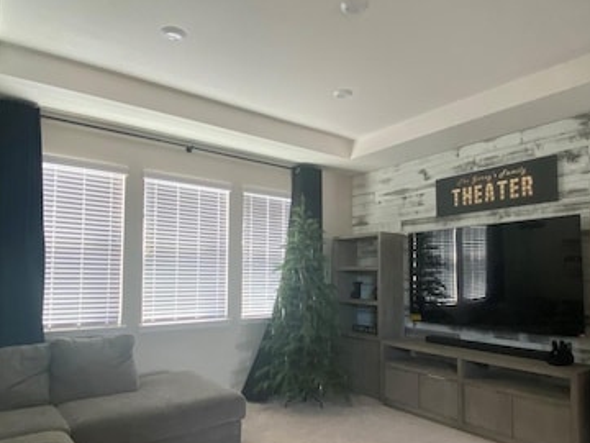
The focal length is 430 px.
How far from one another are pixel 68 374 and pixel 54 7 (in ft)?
7.30

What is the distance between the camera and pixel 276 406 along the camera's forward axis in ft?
13.3

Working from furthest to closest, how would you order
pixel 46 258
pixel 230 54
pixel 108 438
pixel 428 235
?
pixel 428 235, pixel 46 258, pixel 230 54, pixel 108 438

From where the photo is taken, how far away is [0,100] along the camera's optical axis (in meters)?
3.34

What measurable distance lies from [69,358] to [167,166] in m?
1.90

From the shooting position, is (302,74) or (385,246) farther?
(385,246)

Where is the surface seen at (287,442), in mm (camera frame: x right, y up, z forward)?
(-48, -1709, 3164)

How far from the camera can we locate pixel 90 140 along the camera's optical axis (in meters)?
3.78

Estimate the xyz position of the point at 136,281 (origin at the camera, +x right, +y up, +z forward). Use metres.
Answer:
(-1.40, -0.56, 3.87)

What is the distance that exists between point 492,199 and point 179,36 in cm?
285

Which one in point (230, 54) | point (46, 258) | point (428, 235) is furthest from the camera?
point (428, 235)

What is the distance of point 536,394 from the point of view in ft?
9.48

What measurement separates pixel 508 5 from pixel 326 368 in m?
3.17

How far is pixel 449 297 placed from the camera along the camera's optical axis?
3884 millimetres

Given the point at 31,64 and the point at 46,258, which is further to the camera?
the point at 46,258

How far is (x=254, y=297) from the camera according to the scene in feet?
14.9

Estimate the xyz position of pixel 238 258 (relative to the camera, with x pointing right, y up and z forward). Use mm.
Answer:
(-572, -409, 4473)

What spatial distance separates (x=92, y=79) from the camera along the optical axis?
314 cm

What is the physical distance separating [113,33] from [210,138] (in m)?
1.42

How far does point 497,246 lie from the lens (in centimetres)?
354

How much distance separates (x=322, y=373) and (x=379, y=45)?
9.30 ft

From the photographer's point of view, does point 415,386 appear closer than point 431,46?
No

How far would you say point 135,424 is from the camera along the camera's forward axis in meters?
2.54
